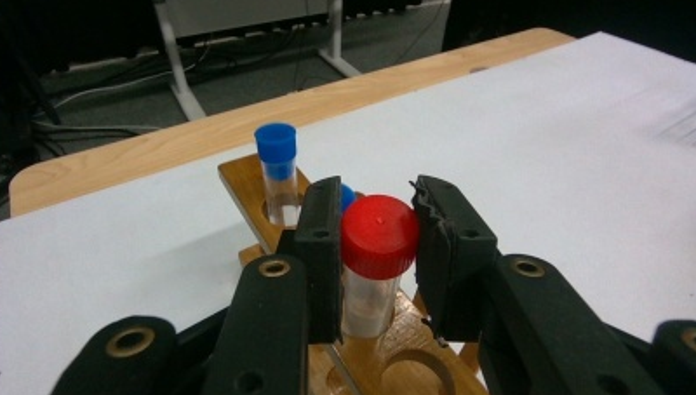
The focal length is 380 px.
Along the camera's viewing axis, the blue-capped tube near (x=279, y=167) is 6 in out.
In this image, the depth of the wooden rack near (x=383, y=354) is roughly 5 in.
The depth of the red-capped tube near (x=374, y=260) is 3 in.
